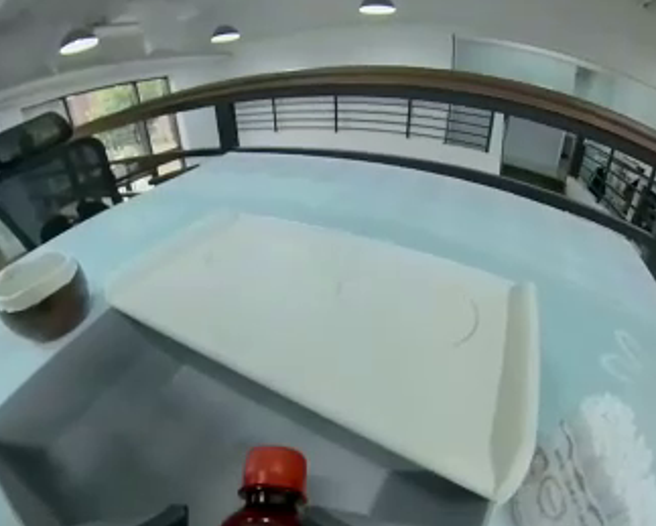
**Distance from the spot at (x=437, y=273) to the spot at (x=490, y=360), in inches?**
3

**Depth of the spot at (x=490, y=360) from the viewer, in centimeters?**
15

